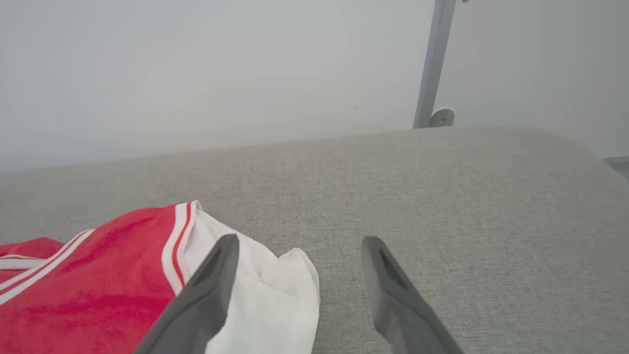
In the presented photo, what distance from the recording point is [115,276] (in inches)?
7.52

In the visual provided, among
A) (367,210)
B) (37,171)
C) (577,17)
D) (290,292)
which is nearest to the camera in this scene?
(290,292)

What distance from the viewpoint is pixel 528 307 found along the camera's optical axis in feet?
0.67

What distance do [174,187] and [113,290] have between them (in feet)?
0.47

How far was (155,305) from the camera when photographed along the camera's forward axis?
0.598 ft

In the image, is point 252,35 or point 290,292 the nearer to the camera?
point 290,292

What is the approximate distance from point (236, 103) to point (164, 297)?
1.173 ft

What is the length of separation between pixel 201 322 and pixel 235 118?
1.493 feet

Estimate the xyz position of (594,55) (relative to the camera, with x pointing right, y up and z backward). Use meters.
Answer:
(0.481, 0.209, -0.556)

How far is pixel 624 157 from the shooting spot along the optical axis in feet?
2.39

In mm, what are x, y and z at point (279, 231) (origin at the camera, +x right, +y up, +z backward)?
(-29, -45, -256)

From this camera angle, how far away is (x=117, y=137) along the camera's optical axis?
500 millimetres

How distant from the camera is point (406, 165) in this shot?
32.2 cm

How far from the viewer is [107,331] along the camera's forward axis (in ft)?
0.55

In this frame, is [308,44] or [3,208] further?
[308,44]

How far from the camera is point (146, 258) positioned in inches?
7.84

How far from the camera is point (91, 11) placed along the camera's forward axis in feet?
1.25

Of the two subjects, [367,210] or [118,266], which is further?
[367,210]

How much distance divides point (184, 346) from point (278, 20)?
428 millimetres

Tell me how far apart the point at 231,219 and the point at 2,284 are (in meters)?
0.16

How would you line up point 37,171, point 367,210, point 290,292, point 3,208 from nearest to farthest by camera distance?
point 290,292 → point 367,210 → point 3,208 → point 37,171

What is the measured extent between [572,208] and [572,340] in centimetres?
12.5

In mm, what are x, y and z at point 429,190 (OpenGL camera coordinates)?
(104, -13, -290)
